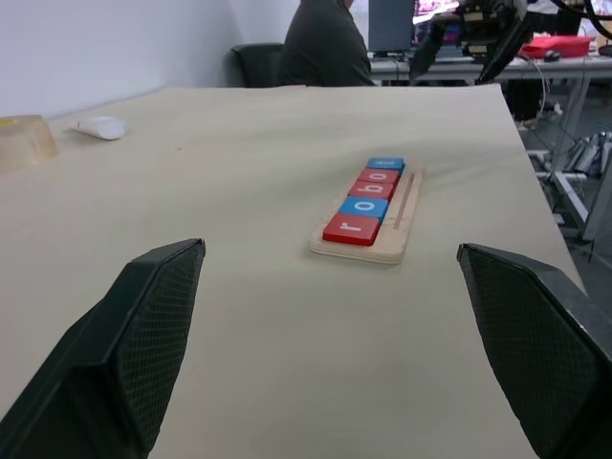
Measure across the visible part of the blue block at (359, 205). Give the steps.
Real size ≈ 3.3 cm
Endpoints: (343, 202), (385, 210)
Size in pixels = √((385 - 343)² + (210 - 202)²) = 43 px
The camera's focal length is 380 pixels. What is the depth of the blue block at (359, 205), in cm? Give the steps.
Depth = focal length · real size / size in pixels = 380 · 3.3 / 43 = 29.2 cm
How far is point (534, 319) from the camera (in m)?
0.070
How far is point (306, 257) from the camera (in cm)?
24.4
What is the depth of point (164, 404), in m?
0.074
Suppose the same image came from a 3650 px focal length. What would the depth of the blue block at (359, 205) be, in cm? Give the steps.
Depth = focal length · real size / size in pixels = 3650 · 3.3 / 43 = 280.1 cm
